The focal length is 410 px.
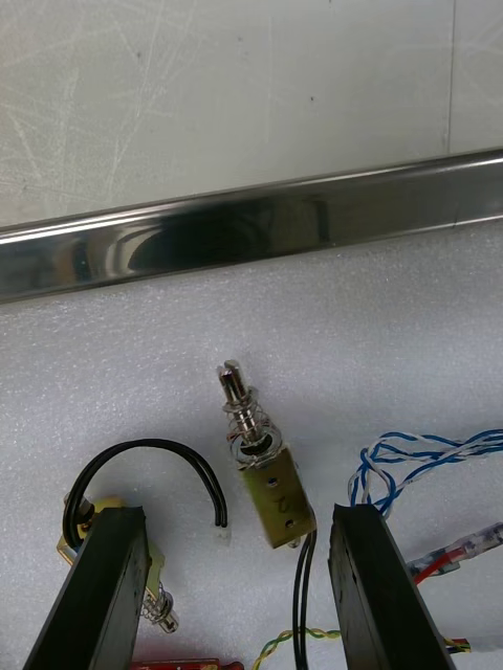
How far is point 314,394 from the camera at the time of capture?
0.11 m

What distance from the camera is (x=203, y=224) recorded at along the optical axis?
9.3 centimetres

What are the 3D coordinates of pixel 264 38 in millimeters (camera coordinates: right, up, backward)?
(5, 60, -85)

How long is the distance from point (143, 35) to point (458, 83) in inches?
2.75

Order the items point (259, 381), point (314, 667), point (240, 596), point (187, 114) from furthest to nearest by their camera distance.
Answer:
point (314, 667), point (240, 596), point (259, 381), point (187, 114)

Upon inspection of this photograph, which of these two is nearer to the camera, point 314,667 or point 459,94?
point 459,94

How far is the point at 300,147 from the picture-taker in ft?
0.30

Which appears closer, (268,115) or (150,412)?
(268,115)

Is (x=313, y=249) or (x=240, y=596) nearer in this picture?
(x=313, y=249)

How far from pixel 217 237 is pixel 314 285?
27 mm

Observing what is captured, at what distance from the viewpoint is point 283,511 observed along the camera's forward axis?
0.12 m

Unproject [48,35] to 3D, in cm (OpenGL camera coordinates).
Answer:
(-3.8, 5.8, -8.1)

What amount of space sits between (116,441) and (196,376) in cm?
3.0

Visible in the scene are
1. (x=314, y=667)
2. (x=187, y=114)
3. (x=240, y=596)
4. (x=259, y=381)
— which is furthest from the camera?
(x=314, y=667)

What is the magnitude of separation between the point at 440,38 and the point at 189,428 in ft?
0.36

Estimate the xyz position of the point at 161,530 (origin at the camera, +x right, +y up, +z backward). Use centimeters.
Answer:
(-2.5, -6.4, -12.7)

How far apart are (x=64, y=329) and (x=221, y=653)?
13.7cm

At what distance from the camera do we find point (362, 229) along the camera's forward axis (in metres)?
0.10

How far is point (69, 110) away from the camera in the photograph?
0.283 feet

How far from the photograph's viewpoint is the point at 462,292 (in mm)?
107

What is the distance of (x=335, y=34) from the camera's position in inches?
3.39

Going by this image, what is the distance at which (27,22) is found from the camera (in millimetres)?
80

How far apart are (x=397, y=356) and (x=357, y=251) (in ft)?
0.11
